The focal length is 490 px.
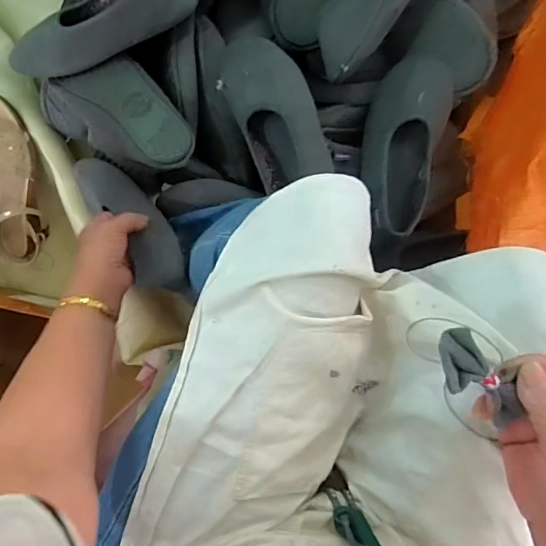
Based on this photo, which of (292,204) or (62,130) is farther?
(62,130)

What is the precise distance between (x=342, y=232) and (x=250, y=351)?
120 millimetres

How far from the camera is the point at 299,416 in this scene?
39.5cm

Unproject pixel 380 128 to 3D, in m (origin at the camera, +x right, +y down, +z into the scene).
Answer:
(0.131, -0.181, 0.620)

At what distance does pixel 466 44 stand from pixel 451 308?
0.369m

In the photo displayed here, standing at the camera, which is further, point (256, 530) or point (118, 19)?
point (118, 19)

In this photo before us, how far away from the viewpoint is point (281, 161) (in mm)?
609

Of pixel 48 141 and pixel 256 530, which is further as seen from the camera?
pixel 48 141

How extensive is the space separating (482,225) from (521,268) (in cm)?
20.0

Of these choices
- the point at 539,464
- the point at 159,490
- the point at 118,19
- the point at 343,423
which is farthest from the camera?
the point at 118,19

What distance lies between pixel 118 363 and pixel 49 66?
42.9 cm

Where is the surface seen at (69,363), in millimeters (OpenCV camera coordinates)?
(-173, 76, 398)

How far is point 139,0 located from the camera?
52.6cm

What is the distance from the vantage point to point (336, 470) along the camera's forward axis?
472 millimetres

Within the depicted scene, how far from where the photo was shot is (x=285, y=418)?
1.280 feet

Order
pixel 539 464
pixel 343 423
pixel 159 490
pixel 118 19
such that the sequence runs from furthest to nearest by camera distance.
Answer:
pixel 118 19 → pixel 343 423 → pixel 159 490 → pixel 539 464

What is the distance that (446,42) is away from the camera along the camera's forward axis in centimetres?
61.6

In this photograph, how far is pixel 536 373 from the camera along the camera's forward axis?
348mm

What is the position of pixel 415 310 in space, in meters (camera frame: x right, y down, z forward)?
(0.119, 0.031, 0.432)

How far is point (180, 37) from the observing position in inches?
23.62

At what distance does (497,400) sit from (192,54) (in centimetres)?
50.5

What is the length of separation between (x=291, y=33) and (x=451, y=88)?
21.1 cm

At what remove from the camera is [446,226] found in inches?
29.89
